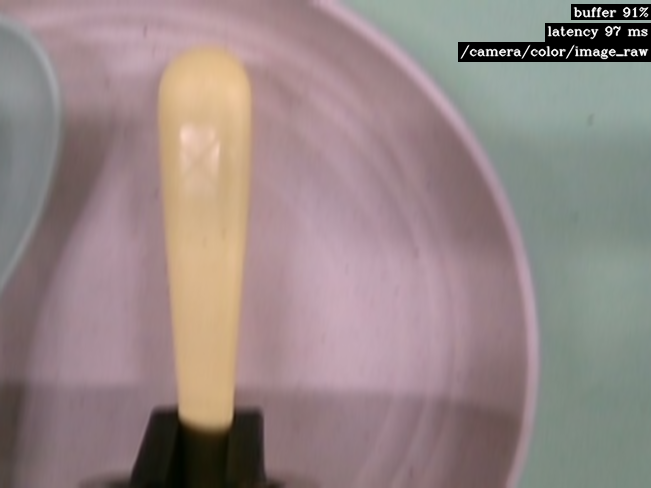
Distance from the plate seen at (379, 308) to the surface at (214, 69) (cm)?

8.5 cm

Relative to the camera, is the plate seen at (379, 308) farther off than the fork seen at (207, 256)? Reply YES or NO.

YES

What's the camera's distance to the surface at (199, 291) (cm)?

13.4 cm

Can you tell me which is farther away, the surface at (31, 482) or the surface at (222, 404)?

The surface at (31, 482)

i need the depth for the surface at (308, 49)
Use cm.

16.5 cm

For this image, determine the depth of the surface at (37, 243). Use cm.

16.5 cm

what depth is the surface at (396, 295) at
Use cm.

18.1 cm

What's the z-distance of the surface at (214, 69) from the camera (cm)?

12.3 cm

